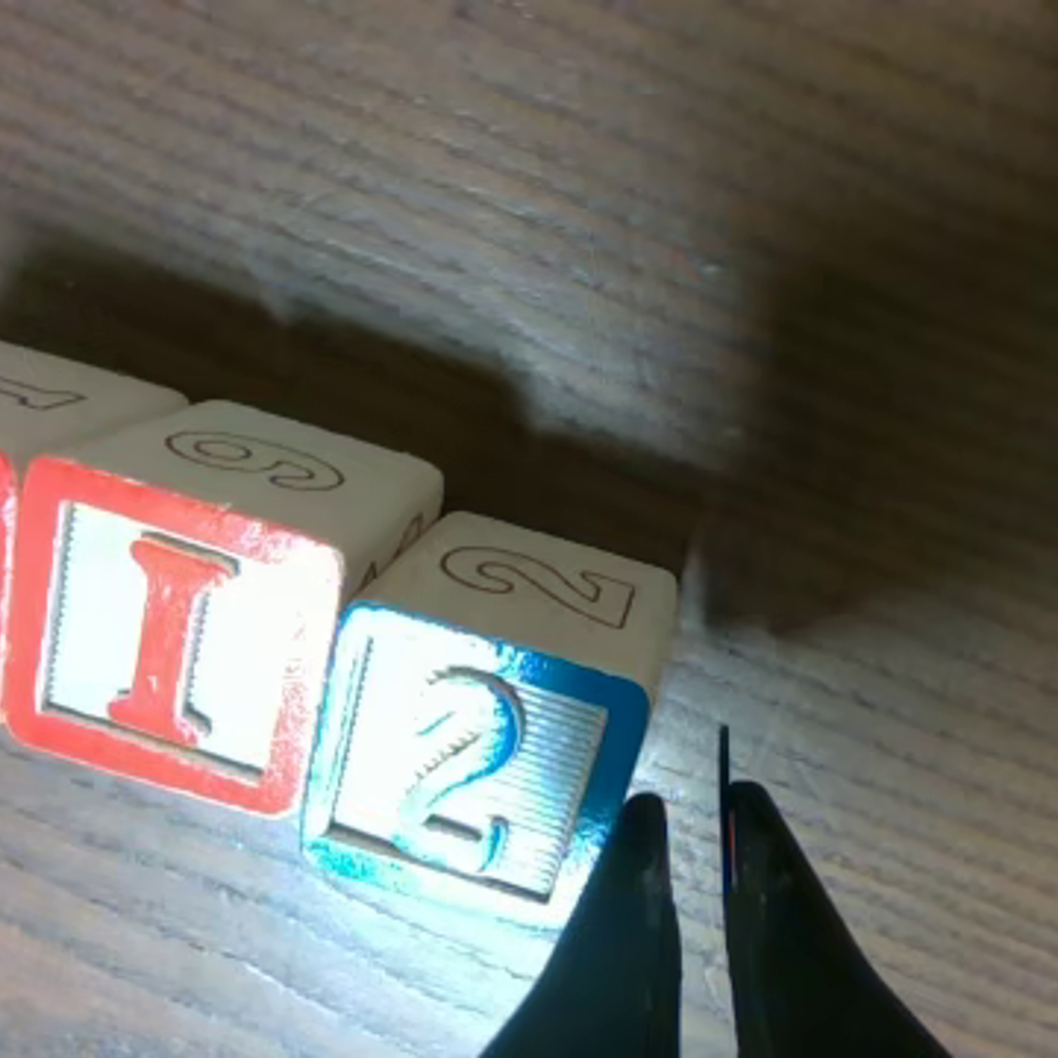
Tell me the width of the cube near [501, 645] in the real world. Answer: 0.029 metres
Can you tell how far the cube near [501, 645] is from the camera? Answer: 0.086 metres
